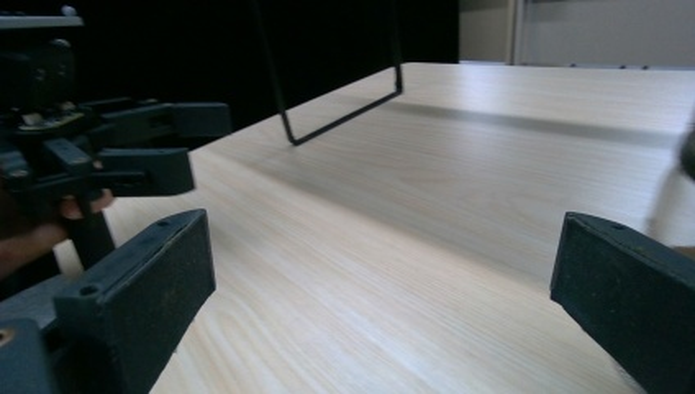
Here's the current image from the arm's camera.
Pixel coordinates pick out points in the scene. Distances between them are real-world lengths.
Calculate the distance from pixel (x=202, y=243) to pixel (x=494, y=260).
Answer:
0.175 m
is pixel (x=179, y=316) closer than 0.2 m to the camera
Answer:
yes
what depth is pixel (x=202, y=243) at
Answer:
0.087 m
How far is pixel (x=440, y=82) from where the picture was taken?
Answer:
0.530 m
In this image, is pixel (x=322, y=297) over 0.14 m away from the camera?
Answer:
yes
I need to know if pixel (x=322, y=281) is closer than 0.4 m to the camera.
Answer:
yes
